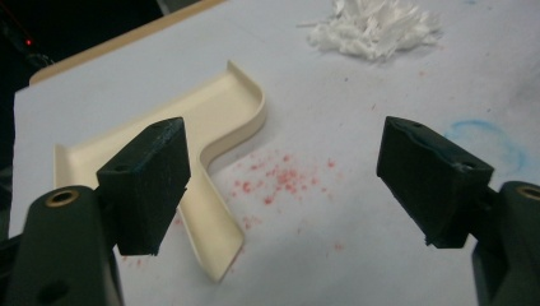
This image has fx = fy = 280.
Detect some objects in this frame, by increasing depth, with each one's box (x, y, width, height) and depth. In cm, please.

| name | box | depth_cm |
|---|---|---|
| cream plastic dustpan | [55, 62, 211, 218] | 25.6 |
| white shredded paper pile | [308, 0, 131, 60] | 28.6 |

